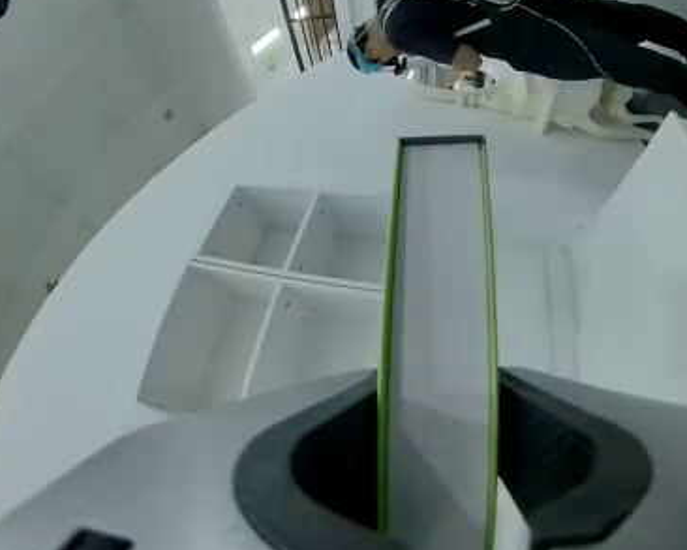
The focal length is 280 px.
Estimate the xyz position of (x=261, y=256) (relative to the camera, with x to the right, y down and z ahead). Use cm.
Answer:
(-30.2, -6.5, 108.8)

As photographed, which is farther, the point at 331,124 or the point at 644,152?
the point at 331,124

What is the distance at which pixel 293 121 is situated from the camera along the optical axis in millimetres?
1480

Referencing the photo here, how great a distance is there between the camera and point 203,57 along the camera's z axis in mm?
3790

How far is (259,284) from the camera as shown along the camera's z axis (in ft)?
2.578

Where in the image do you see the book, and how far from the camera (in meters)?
[438, 295], 0.093 meters

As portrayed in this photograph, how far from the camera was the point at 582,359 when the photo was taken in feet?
1.997

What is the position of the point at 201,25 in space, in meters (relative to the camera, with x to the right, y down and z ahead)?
(-2.516, -3.628, 3.465)

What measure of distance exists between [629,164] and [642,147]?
0.757ft

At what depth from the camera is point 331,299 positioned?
2.428 feet

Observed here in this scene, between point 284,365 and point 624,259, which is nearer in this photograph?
point 624,259

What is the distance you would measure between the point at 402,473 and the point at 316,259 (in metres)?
0.816

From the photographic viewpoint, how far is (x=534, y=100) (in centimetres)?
100.4

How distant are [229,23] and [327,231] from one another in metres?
5.290

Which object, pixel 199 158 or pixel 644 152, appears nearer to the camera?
pixel 644 152

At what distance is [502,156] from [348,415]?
4.239ft

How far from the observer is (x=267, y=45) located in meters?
4.324

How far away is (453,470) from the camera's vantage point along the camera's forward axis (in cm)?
8.0
